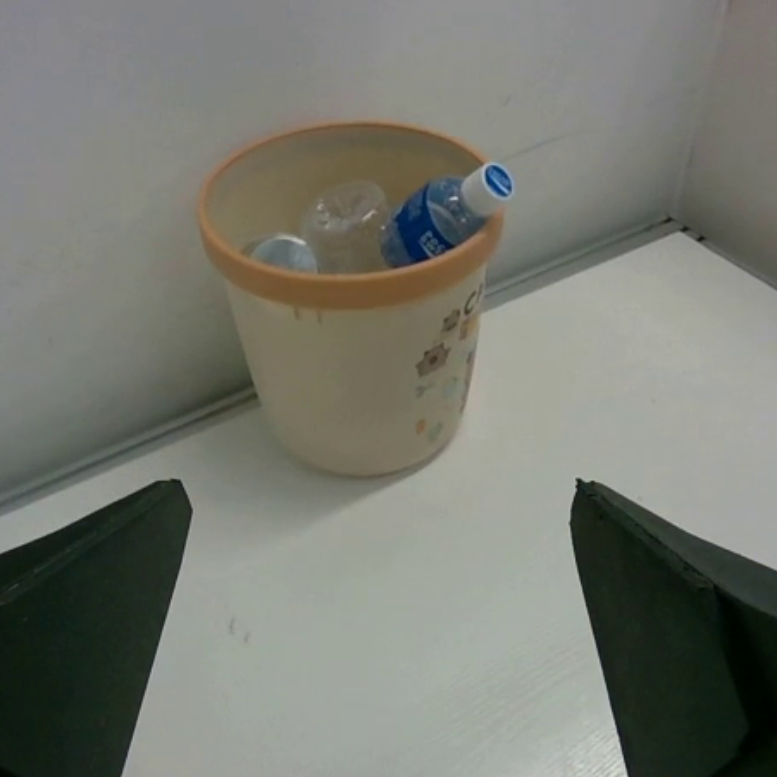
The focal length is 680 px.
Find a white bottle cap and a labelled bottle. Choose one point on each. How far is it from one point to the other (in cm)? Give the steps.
White bottle cap: at (486, 188), depth ~ 46.6 cm
Labelled bottle: at (448, 209), depth ~ 49.1 cm
Offset in the image plane ~ 2.6 cm
Depth offset = 49.1 - 46.6 = 2.5 cm
Distance = sqrt(offset in the image plane**2 + depth offset**2) = sqrt(2.6**2 + 2.5**2) = 3.6 cm
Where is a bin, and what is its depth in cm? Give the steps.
Pixel: (359, 359)
Edge pixels: (238, 332), (488, 258)
Size in pixels = sqrt((488 - 238)**2 + (332 - 258)**2) = 261 px
Physical size ~ 20.9 cm
Depth = focal length * physical size / size in pixels = 680 * 20.9 / 261 = 54.5 cm
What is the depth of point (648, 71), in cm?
81.5
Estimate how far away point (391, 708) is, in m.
0.50
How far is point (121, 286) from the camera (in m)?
0.62
